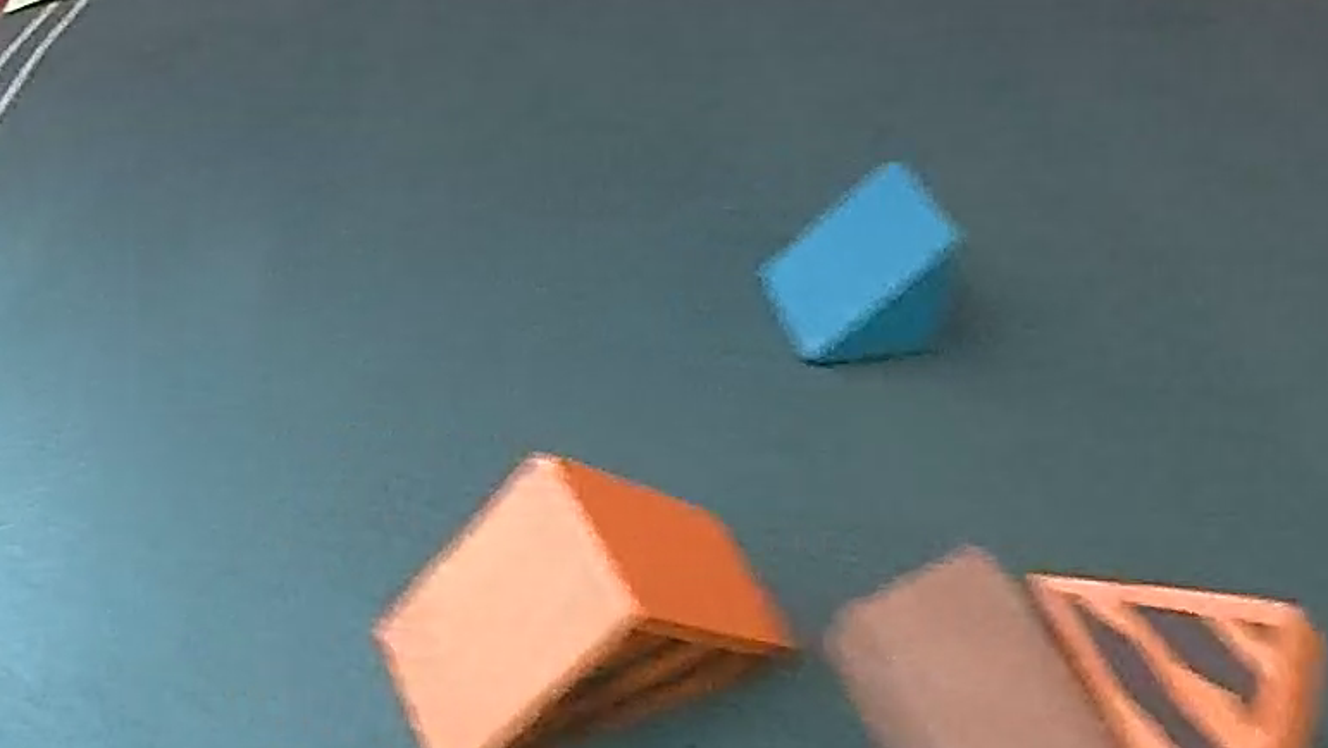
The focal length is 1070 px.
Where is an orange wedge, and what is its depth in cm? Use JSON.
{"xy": [574, 647], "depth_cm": 13.7}
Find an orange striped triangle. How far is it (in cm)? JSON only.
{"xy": [1211, 733], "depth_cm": 11.3}
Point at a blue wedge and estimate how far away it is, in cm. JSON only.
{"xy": [858, 293], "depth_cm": 19.3}
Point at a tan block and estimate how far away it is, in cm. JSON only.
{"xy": [987, 716], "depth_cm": 13.3}
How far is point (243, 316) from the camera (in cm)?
22.3
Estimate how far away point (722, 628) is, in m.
0.15
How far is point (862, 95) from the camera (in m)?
0.27
